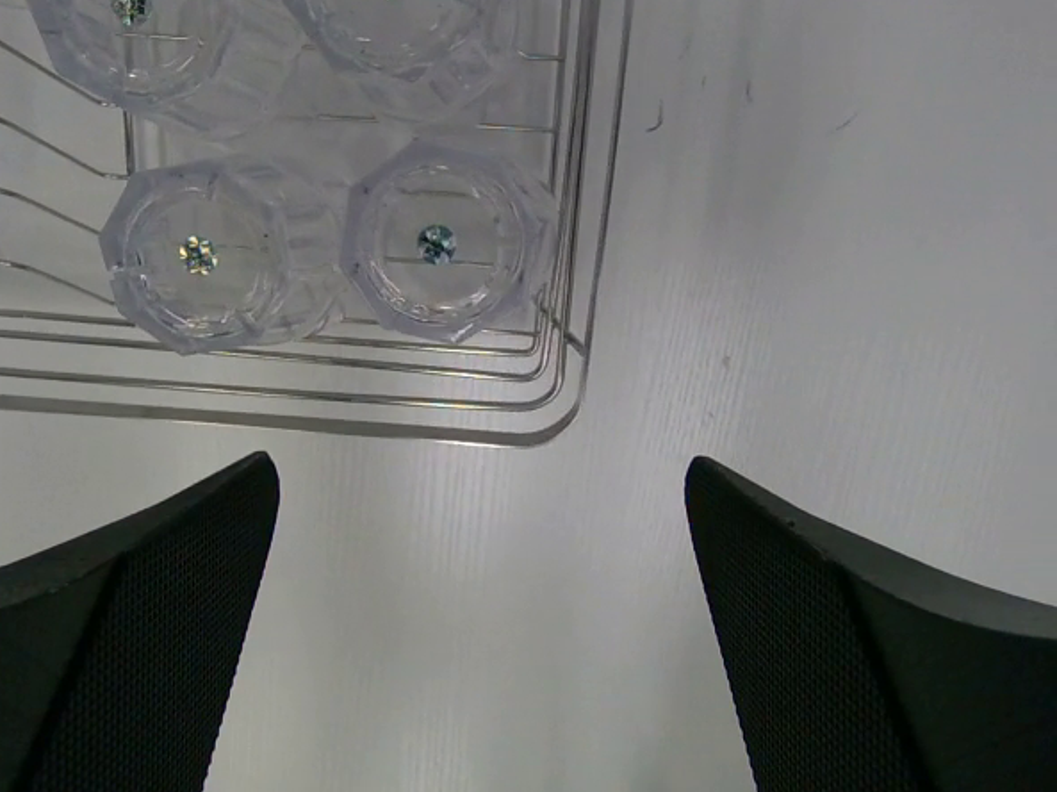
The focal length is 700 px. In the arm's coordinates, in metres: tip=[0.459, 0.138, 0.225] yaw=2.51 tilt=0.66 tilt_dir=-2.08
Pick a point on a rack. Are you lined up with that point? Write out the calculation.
Rack: at (29, 161)
Where the gripper would land if lowered vertically: (519, 325)
Offset right in the image ~ -0.246 m
Offset up in the image ~ 0.078 m
Image right, in the arm's axes = (cos(yaw), sin(yaw)) = (cos(2.51), sin(2.51)) = (-0.807, 0.590)
Image up, in the arm's axes = (-sin(yaw), cos(yaw)) = (-0.590, -0.807)
Move = offset right * image right + offset up * image up = -0.246 * (-0.807, 0.590) + 0.078 * (-0.590, -0.807) = (0.153, -0.208) m
Goal = tip + move = (0.459, 0.138) + (0.153, -0.208) = (0.612, -0.070) m
Length of the move = sqrt(0.153**2 + (-0.208)**2) = 0.258 m
Lined up (within 0.02 m)? 0.258 >= 0.02, so no
